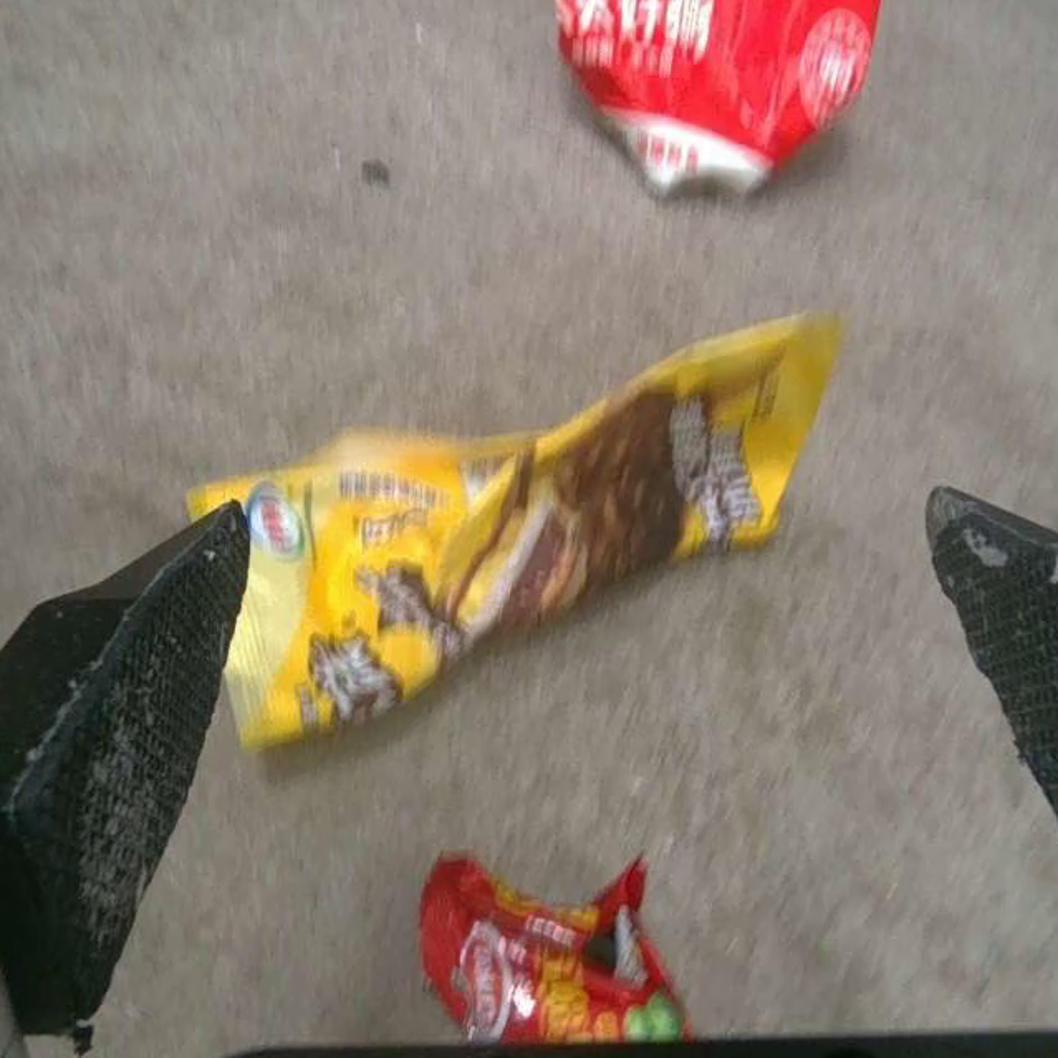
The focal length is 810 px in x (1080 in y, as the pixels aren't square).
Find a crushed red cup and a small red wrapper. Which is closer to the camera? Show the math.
Crushed red cup: at (714, 28), depth ≈ 36.6 cm
Small red wrapper: at (540, 956), depth ≈ 19.2 cm
Comparison: 19.2 < 36.6
Answer: small red wrapper
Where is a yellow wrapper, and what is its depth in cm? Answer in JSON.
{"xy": [515, 525], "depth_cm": 23.7}
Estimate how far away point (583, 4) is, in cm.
36.4
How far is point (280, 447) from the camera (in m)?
0.26
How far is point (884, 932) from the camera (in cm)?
22.1
